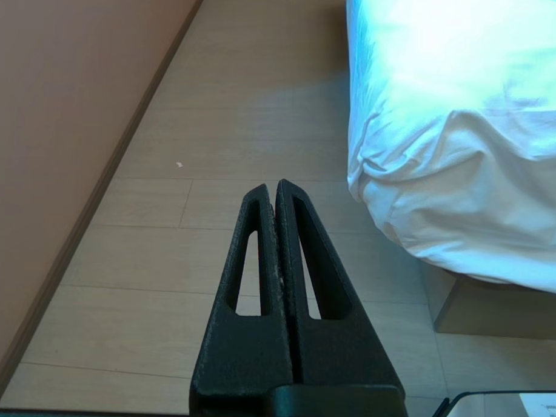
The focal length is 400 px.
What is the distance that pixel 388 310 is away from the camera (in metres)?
0.862

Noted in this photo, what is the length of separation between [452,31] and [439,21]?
0.035m

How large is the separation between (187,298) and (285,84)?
3.319 ft

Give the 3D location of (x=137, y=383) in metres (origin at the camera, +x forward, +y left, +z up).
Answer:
(0.762, 0.280, -0.350)

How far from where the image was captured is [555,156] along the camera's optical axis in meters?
0.455

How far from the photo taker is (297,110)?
1457mm

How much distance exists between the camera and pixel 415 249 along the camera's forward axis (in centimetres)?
57.3

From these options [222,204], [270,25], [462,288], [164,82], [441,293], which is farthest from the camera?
[270,25]

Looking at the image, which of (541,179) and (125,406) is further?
(125,406)

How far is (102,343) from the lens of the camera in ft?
2.684

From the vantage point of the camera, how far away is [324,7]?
7.076ft

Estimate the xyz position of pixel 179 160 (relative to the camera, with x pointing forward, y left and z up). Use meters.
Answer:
(1.257, 0.318, 0.153)

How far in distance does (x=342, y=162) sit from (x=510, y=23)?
2.450 ft

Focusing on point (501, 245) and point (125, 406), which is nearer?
point (501, 245)

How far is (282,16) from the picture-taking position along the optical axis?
209.8 cm

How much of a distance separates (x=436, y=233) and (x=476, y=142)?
140 mm

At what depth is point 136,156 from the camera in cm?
127.2
